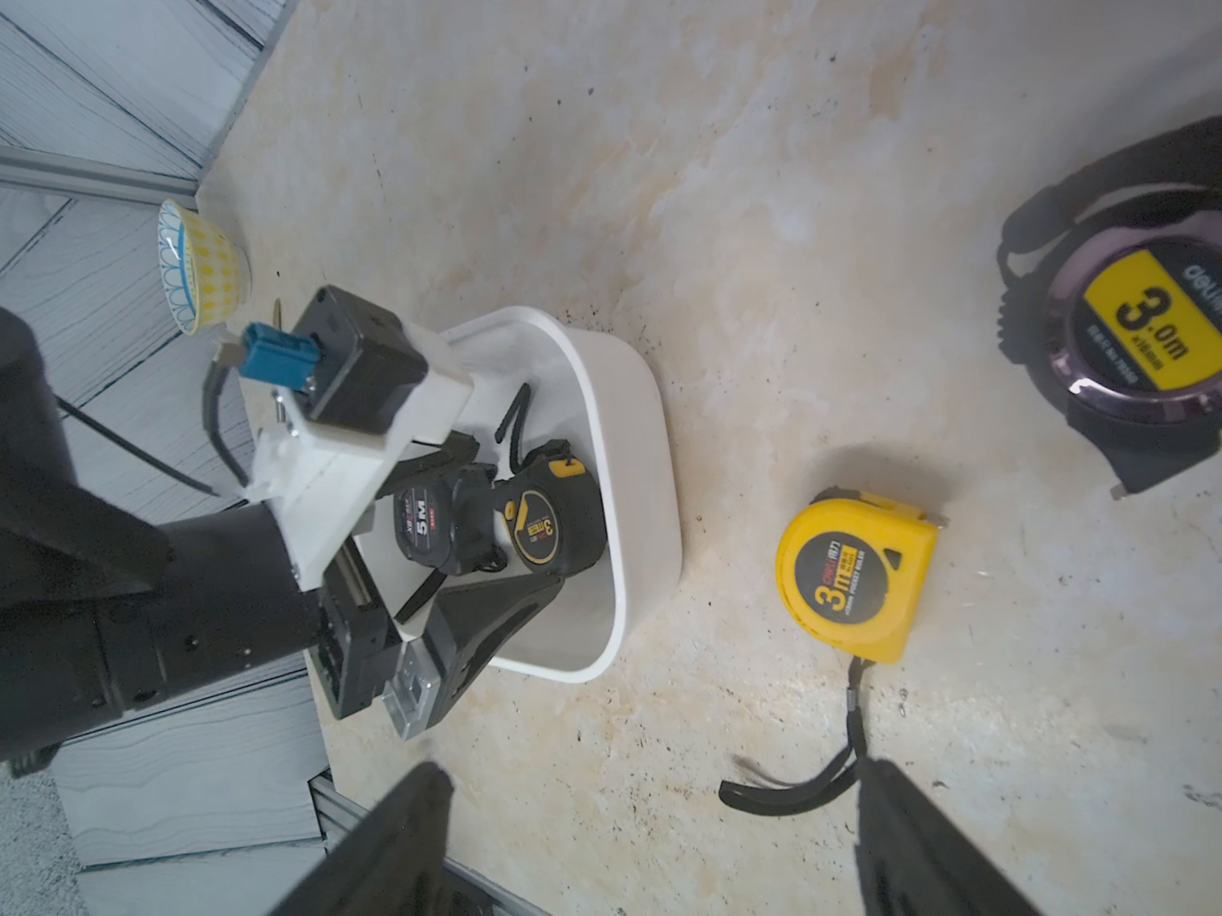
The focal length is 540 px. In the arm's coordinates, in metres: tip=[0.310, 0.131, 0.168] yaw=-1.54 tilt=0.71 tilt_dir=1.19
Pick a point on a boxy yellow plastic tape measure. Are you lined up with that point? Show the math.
Boxy yellow plastic tape measure: at (857, 546)
Where the gripper would land if lowered vertically: (886, 552)
Error right in the image ≈ -0.010 m
Error up in the image ≈ 0.000 m
Image right, in the arm's axes = (cos(yaw), sin(yaw)) = (cos(-1.54), sin(-1.54)) = (0.031, -1.000)
Image up, in the arm's axes = (-sin(yaw), cos(yaw)) = (1.000, 0.031)
Move = error right · image right + error up · image up = -0.010 · (0.031, -1.000) + 0.000 · (1.000, 0.031) = (0.000, 0.010) m
Goal = tip + move = (0.310, 0.131) + (0.000, 0.010) = (0.310, 0.141) m
Length of the move = √(0.000² + 0.010²) = 0.010 m
Lined up (within 0.02 m)? 0.010 < 0.02, so yes
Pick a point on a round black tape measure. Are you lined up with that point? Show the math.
Round black tape measure: at (1162, 322)
Where the gripper would land if lowered vertically: (886, 552)
Error right in the image ≈ 0.063 m
Error up in the image ≈ 0.076 m
Image right, in the arm's axes = (cos(yaw), sin(yaw)) = (cos(-1.54), sin(-1.54)) = (0.031, -1.000)
Image up, in the arm's axes = (-sin(yaw), cos(yaw)) = (1.000, 0.031)
Move = error right · image right + error up · image up = 0.063 · (0.031, -1.000) + 0.076 · (1.000, 0.031) = (0.078, -0.061) m
Goal = tip + move = (0.310, 0.131) + (0.078, -0.061) = (0.388, 0.070) m
Length of the move = √(0.078² + (-0.061)²) = 0.099 m
Lined up (within 0.02 m)? 0.099 ≥ 0.02, so no
